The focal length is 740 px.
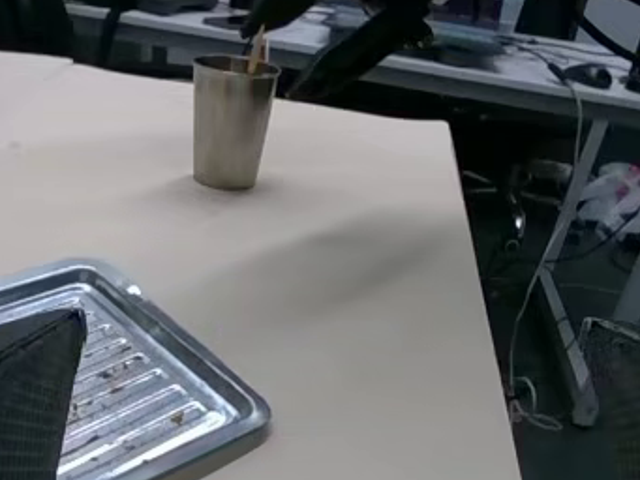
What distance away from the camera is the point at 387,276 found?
0.467 m

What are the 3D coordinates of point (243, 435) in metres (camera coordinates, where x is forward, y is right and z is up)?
(0.290, -0.032, -0.079)

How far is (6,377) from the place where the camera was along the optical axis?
74mm

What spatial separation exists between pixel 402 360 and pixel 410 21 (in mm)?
199

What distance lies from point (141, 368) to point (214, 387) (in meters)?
0.034

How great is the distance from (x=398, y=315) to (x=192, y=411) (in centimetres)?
15.8

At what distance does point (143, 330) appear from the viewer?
347 mm

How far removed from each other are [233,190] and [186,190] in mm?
35

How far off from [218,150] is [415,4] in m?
0.178

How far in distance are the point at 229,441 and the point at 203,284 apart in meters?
0.147

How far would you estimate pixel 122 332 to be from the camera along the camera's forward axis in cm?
34.5

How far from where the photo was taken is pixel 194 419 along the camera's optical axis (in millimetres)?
296

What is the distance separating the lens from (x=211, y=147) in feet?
1.782

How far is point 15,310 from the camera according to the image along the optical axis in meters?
0.340

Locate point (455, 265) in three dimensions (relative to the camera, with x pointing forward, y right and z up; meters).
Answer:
(0.497, 0.088, -0.018)

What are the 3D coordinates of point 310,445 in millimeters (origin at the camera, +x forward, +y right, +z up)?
(306, -5, -87)

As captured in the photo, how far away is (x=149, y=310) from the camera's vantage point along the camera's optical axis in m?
0.349

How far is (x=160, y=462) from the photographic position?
26.6 centimetres
